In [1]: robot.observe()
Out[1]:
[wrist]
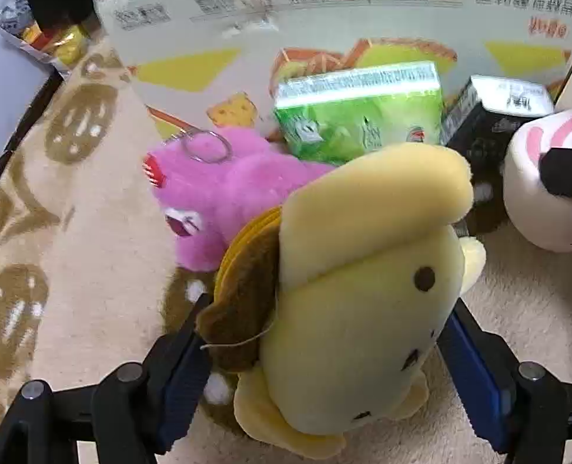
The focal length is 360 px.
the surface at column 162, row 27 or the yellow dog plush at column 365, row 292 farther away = The surface at column 162, row 27.
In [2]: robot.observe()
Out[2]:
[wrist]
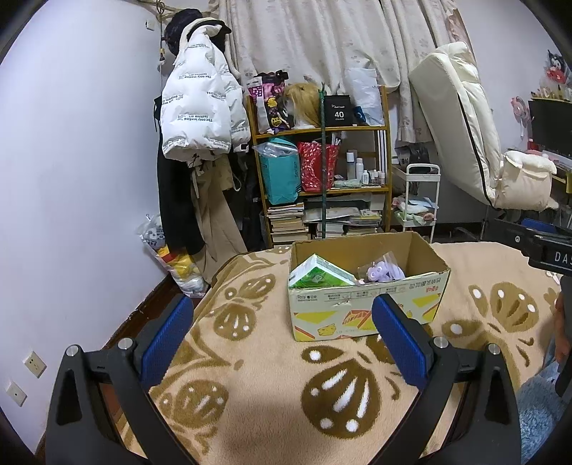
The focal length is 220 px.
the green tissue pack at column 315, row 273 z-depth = 25.8 centimeters.
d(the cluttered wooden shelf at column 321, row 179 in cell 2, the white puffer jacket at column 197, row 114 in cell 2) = 63.6 centimeters.
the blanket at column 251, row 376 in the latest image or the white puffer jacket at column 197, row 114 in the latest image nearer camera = The blanket.
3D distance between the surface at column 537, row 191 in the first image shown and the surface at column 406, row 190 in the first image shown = 8.7 centimeters.
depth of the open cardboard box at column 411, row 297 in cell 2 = 27.2 centimeters.
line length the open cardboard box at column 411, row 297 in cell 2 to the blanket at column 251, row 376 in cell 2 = 26.6 centimeters.
